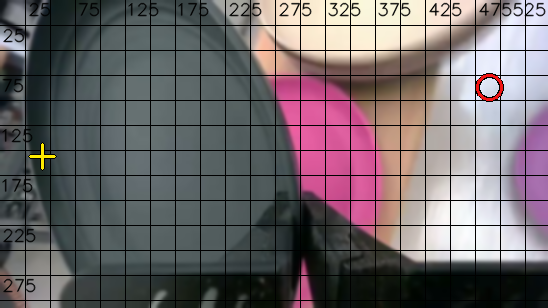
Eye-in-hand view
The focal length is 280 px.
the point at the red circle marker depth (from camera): 30.7 cm
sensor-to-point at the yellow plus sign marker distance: 17.4 cm
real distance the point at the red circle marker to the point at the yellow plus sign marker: 41.7 cm
